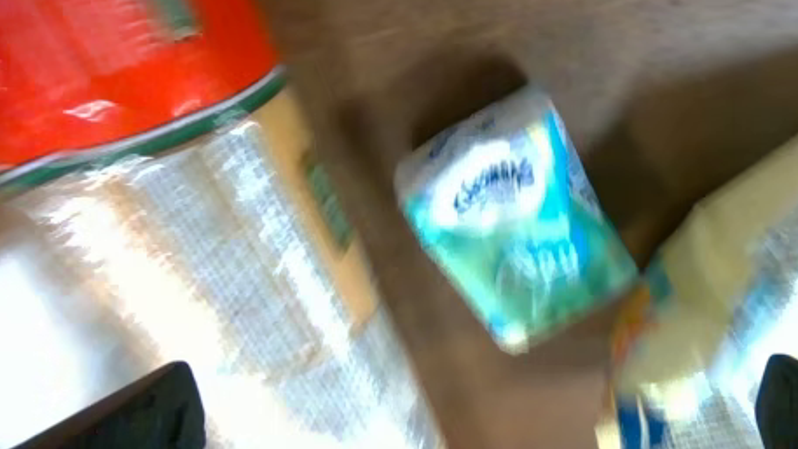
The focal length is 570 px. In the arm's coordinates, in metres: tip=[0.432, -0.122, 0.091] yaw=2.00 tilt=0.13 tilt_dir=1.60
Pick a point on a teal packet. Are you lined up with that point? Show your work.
Teal packet: at (495, 193)
Where the gripper would land: (448, 179)
Gap right in the image ~ 0.013 m
Gap up in the image ~ -0.005 m
Image right, in the arm's axes = (cos(yaw), sin(yaw)) = (cos(2.00), sin(2.00)) = (-0.416, 0.909)
Image up, in the arm's axes = (-sin(yaw), cos(yaw)) = (-0.909, -0.416)
Move = gap right * image right + gap up * image up = 0.013 * (-0.416, 0.909) + (-0.005) * (-0.909, -0.416) = (-0.001, 0.014) m
New position = tip + move = (0.432, -0.122) + (-0.001, 0.014) = (0.431, -0.108) m
Length of the move = sqrt((-0.001)**2 + 0.014**2) = 0.014 m
Lined up (within 0.02 m)? 0.014 < 0.02, so yes
